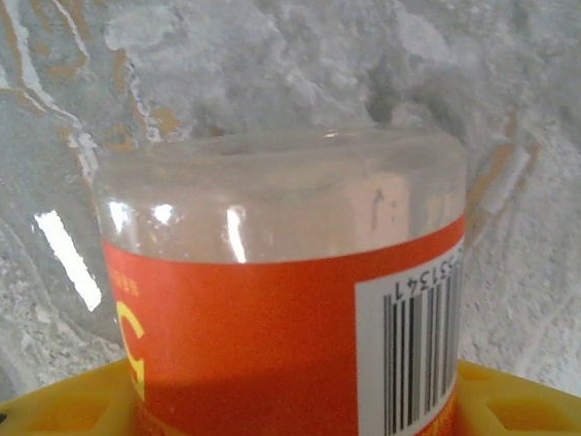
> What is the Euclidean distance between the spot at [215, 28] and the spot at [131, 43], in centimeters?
2.0 centimeters
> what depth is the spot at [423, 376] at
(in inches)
2.3 inches
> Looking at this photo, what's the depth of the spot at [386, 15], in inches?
3.9 inches
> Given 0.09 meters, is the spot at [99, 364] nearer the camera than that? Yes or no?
No
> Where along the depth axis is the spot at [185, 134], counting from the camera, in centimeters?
10.1 centimeters
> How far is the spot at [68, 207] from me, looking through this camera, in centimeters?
10.2 centimeters
